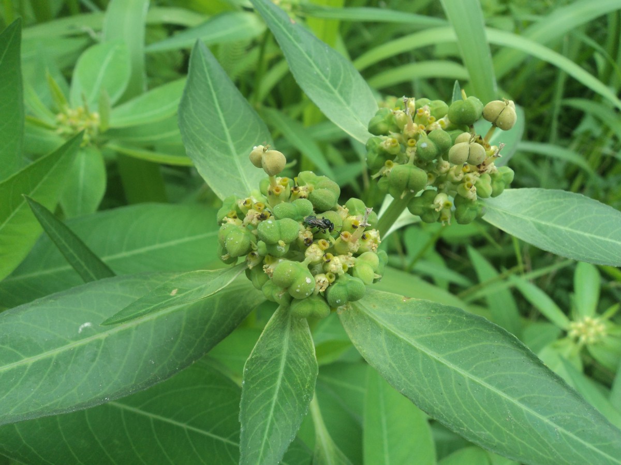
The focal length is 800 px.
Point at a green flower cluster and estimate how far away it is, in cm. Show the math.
Pixel: (301, 239)
Edges: (230, 196), (365, 285)
Apparent size = sqrt((365 - 230)^2 + (285 - 196)^2) = 162 px
Real size ≈ 2.3 cm
Depth = focal length * real size / apparent size = 800 * 2.3 / 162 = 11.4 cm
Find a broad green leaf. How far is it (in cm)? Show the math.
Pixel: (220, 127)
Edges: (196, 43), (238, 196)
Apparent size = sqrt((238 - 196)^2 + (196 - 43)^2) = 159 px
Real size ≈ 2.6 cm
Depth = focal length * real size / apparent size = 800 * 2.6 / 159 = 13.1 cm
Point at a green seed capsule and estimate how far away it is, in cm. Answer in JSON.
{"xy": [310, 307], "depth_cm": 10.7}
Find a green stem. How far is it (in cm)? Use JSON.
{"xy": [392, 213], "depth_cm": 12.8}
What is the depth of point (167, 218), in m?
0.153
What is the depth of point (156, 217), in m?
0.152
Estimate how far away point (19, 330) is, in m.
0.105
